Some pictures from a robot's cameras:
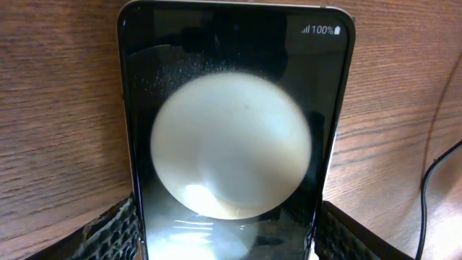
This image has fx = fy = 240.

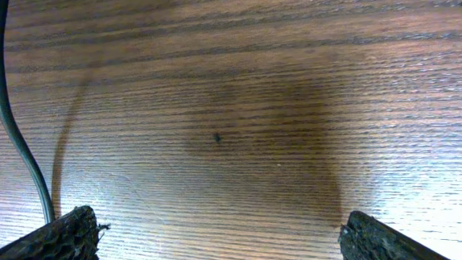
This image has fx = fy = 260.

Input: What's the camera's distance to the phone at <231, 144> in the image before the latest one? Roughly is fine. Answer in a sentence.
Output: It's roughly 8cm from the lens.
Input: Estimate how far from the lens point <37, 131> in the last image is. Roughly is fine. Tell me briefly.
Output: 14cm.
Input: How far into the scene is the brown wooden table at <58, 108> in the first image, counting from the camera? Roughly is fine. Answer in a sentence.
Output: I'd say 8cm.
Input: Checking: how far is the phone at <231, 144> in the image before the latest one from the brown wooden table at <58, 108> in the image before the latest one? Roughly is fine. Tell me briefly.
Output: Estimated: 6cm.
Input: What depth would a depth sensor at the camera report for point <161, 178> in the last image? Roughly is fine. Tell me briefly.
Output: Roughly 13cm from the viewpoint.
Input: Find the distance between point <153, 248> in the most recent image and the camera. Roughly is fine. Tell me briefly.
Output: Roughly 13cm from the viewpoint.
